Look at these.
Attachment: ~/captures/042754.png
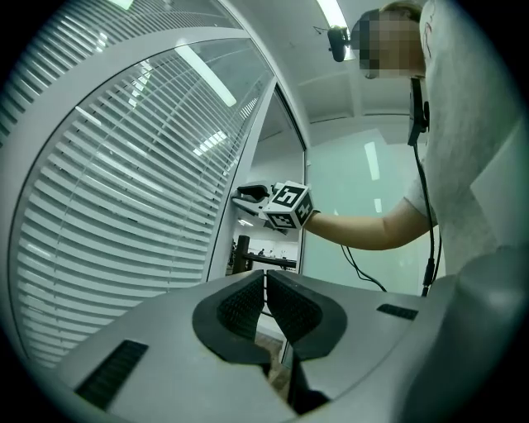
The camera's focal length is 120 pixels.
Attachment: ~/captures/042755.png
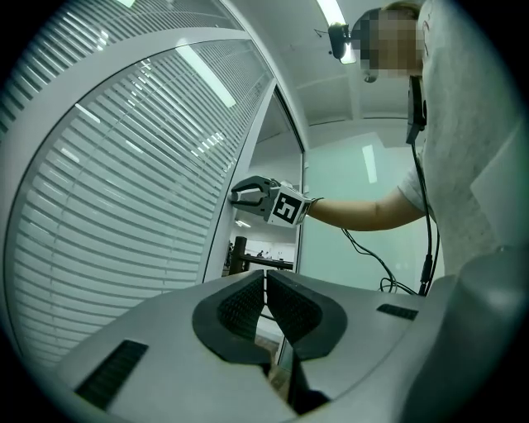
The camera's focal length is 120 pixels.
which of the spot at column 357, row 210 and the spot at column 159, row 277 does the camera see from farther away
spot at column 357, row 210
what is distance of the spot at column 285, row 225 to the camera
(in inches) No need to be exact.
10
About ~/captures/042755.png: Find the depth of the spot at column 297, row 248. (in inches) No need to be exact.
41
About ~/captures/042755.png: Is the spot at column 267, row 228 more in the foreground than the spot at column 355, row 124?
No
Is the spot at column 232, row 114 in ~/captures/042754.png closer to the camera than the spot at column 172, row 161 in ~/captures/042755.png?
No
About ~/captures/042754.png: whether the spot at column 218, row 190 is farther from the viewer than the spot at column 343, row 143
No
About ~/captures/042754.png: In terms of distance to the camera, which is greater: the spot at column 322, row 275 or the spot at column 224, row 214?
spot at column 322, row 275
